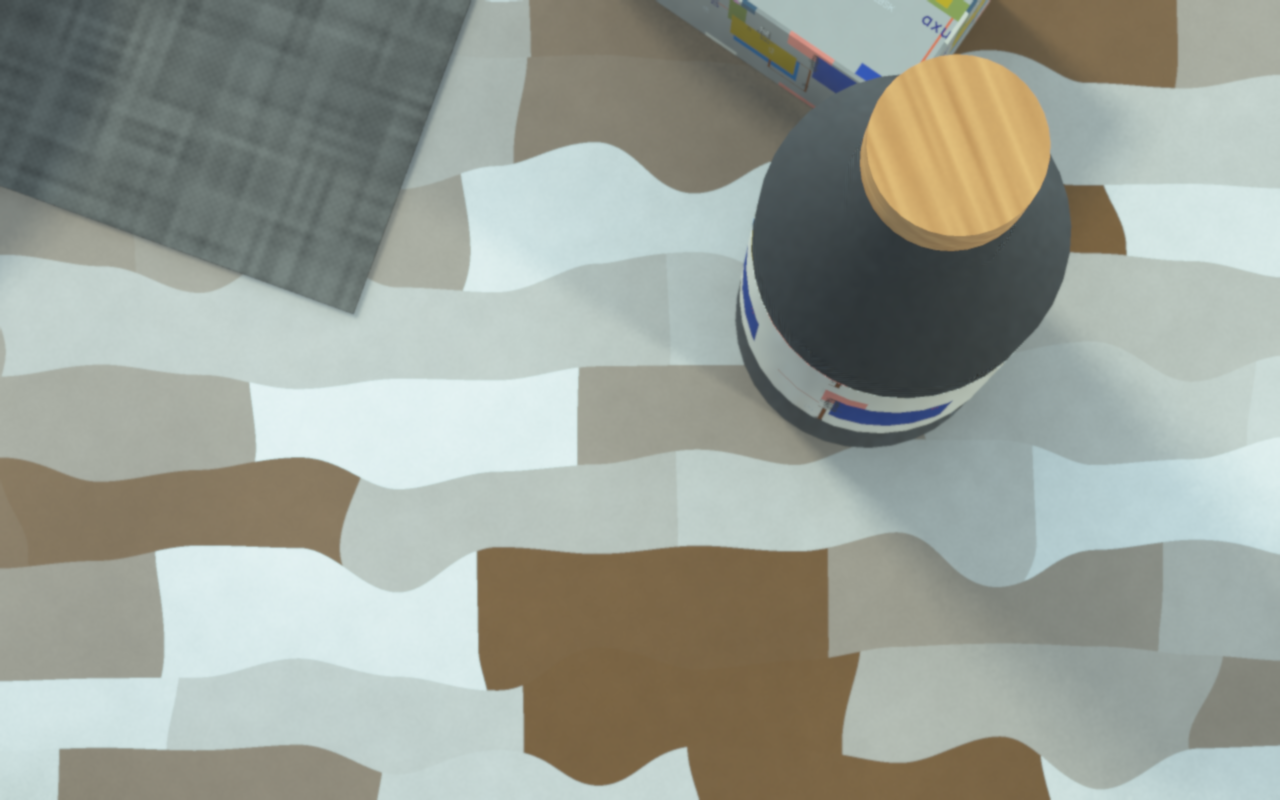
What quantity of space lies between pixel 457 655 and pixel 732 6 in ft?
0.525

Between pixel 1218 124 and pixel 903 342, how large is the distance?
0.623 feet

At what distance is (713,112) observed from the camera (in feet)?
2.615

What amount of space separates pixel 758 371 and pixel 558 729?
0.095m

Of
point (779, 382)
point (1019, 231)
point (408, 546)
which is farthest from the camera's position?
point (408, 546)

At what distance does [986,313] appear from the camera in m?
0.631

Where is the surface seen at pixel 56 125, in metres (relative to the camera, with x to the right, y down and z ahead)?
(-0.134, -0.063, 0.795)

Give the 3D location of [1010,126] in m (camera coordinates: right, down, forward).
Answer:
(0.060, -0.045, 0.563)

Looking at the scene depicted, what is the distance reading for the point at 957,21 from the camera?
2.426 ft

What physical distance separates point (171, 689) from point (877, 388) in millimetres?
206

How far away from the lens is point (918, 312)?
62.4cm

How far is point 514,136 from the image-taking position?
31.35 inches

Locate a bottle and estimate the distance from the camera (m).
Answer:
(901,251), 0.592 m

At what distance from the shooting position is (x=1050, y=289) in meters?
0.649

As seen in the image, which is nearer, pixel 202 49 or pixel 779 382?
pixel 779 382

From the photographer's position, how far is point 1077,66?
0.798 meters

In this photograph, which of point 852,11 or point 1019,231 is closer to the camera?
point 1019,231

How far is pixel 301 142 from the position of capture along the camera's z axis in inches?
31.27
